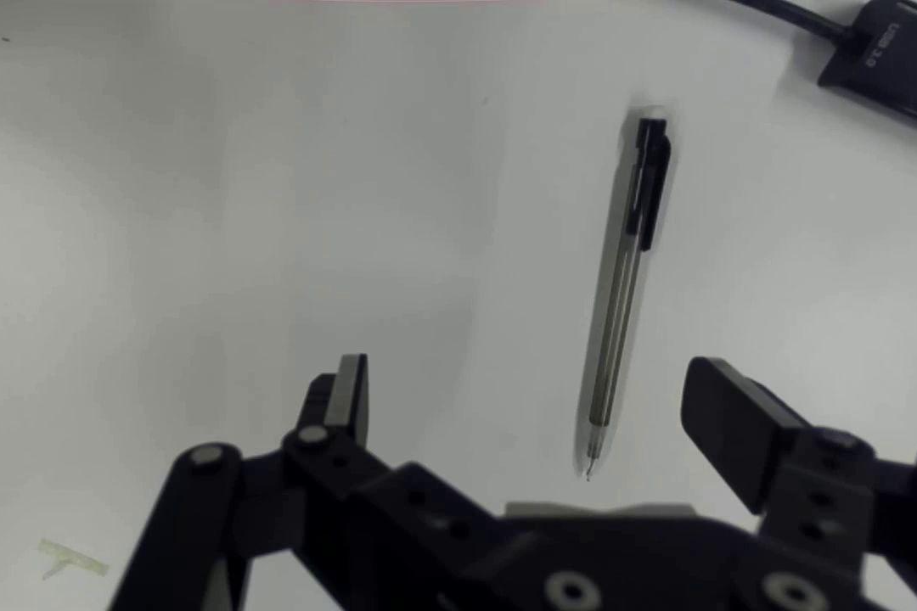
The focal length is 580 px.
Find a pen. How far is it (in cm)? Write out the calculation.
Position in the image: (621, 297)
Endpoints: (600, 452), (658, 118)
Size in pixels = √((658 - 600)² + (452 - 118)²) = 339 px
True size ≈ 13.3 cm
Depth = focal length × true size / size in pixels = 580 × 13.3 / 339 = 22.8 cm
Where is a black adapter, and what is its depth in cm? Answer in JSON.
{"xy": [901, 72], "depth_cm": 17.2}
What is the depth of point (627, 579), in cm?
7.7
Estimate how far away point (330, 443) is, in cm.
11.2
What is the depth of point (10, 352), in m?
0.257
